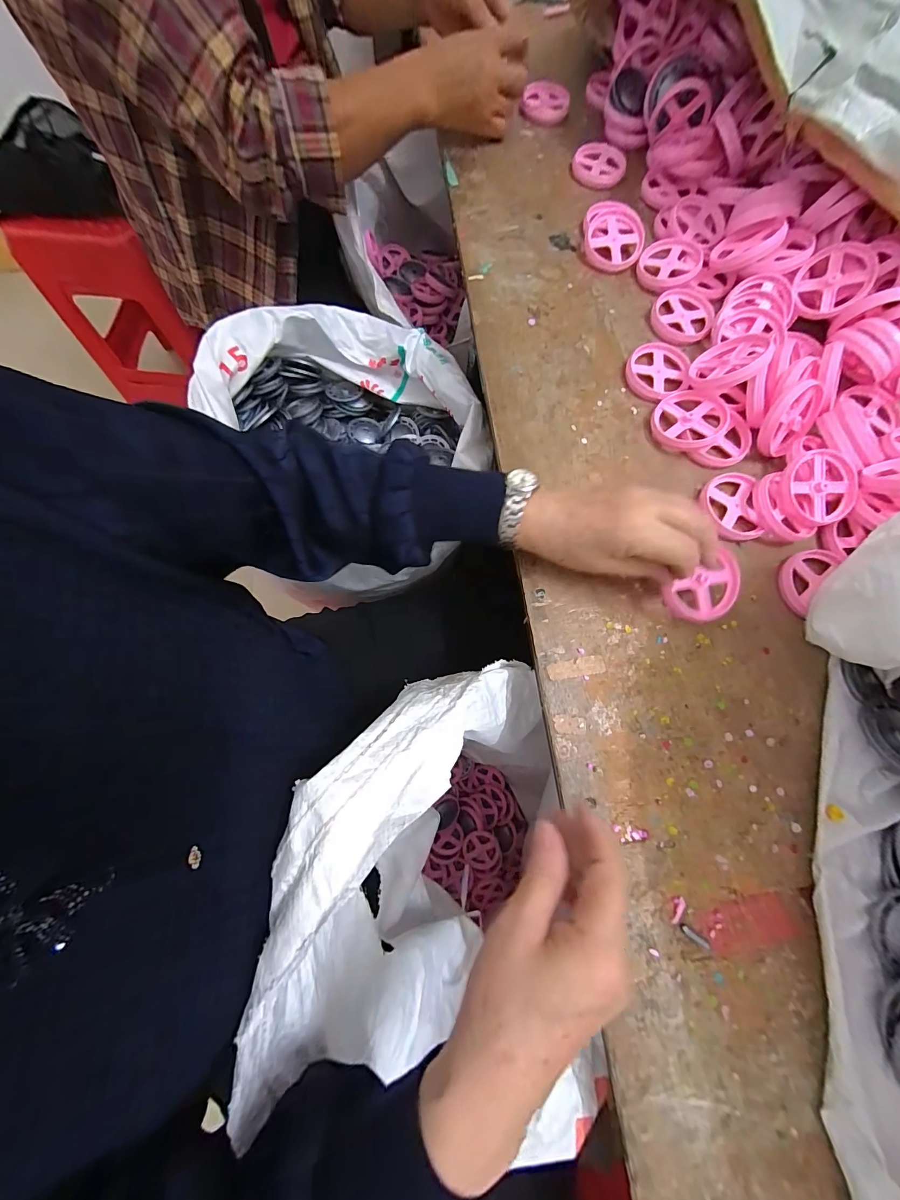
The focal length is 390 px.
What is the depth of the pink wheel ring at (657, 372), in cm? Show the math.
Opposite edges: (624, 372), (688, 372)
True span ≈ 6.5 cm
Span in pixels = 688 − 624 = 64 px
Depth = focal length × true span / span in pixels = 390 × 6.5 / 64 = 39.6 cm
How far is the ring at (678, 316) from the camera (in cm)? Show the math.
Opposite edges: (649, 316), (714, 316)
True span ≈ 7.1 cm
Span in pixels = 714 − 649 = 65 px
Depth = focal length × true span / span in pixels = 390 × 7.1 / 65 = 42.6 cm
